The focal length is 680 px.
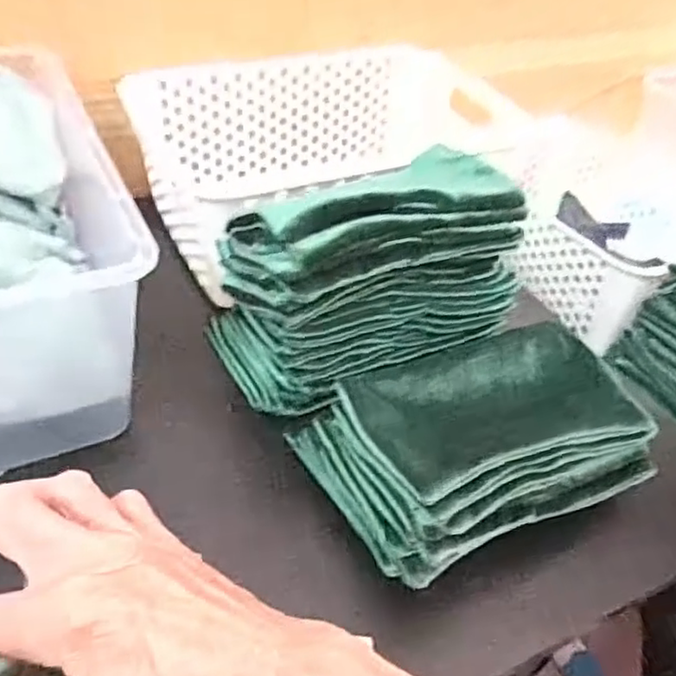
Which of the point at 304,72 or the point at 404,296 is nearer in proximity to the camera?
the point at 404,296

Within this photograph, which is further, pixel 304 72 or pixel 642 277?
pixel 304 72

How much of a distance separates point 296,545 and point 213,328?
0.224m

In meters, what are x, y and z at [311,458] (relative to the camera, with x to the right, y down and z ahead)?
(-0.016, 0.071, 0.403)

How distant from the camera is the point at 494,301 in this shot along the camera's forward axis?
1.547ft

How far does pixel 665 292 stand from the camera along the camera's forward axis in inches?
22.42

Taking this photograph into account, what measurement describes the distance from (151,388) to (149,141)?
217 mm

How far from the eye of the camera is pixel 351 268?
393mm

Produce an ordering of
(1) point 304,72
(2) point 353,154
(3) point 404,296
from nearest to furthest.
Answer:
(3) point 404,296 → (1) point 304,72 → (2) point 353,154

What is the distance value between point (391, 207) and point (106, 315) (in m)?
0.180

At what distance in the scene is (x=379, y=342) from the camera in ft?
1.464

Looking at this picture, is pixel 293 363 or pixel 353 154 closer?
pixel 293 363

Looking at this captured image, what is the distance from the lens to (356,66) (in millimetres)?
660

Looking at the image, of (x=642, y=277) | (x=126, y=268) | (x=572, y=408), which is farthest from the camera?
(x=642, y=277)

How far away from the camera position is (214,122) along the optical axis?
2.035 feet

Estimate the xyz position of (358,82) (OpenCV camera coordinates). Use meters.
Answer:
(0.020, -0.252, 0.671)

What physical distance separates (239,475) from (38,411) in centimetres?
24.9

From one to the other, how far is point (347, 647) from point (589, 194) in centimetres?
85.4

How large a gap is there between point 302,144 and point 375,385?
35.9cm

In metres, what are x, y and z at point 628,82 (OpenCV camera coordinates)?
(0.379, -0.333, 0.888)

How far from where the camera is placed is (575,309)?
2.116ft

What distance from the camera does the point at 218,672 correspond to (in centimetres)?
22.1

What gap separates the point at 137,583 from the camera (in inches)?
9.18
